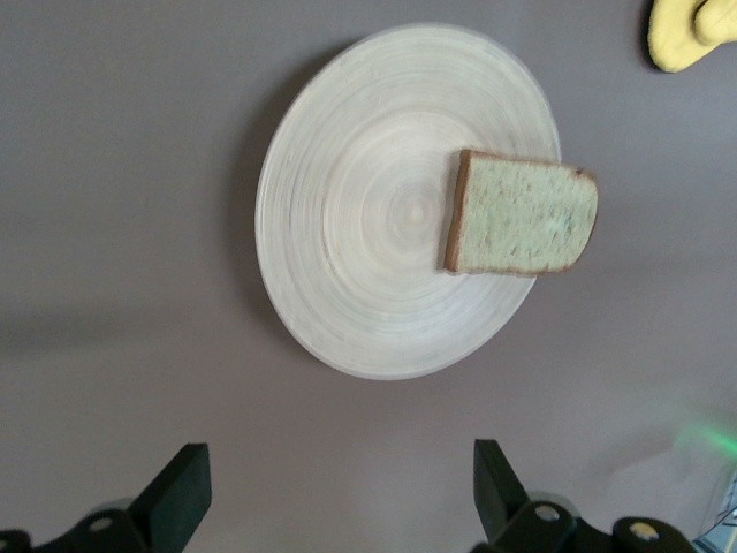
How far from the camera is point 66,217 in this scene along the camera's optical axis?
29.7 centimetres

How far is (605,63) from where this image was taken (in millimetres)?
464

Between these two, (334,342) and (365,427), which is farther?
(365,427)

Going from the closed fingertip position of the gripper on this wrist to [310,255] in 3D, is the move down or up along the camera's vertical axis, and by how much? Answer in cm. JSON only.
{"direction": "up", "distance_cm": 8.4}

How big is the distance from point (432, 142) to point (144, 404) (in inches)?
12.87

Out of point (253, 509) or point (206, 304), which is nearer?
point (206, 304)

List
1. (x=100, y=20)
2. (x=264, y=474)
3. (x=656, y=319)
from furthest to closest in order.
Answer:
(x=656, y=319) > (x=264, y=474) > (x=100, y=20)

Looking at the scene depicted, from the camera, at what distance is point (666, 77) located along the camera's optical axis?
0.51 metres

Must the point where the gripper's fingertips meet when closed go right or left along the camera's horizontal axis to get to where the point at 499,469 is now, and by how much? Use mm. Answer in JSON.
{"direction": "right", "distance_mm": 46}

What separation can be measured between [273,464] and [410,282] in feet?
0.73

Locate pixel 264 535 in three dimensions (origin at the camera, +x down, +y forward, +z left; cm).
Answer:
(26.0, 45.4, 11.1)

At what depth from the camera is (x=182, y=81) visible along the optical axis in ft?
0.99

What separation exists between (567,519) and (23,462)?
15.41 inches

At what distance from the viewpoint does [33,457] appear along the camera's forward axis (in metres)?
0.33

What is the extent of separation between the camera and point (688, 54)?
0.49 meters

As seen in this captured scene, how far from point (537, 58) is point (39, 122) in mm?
413

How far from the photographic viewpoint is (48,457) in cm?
33.9

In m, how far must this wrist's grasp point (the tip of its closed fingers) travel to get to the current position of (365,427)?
0.32

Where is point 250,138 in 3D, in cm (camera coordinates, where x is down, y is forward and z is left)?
(-10.7, 33.5, 9.2)

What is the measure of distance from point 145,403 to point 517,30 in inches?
18.15

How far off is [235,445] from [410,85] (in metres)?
0.35

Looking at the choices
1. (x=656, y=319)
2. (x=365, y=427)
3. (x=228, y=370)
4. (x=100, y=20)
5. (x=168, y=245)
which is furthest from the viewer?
(x=656, y=319)

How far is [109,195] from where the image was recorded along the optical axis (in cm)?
30.5

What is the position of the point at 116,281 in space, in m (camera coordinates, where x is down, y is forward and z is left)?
(0.000, 0.323, 0.186)

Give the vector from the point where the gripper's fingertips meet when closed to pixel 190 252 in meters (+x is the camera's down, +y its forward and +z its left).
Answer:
(-0.084, 0.176, 0.128)

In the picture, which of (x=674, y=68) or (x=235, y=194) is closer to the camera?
(x=235, y=194)

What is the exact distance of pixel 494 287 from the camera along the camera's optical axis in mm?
460
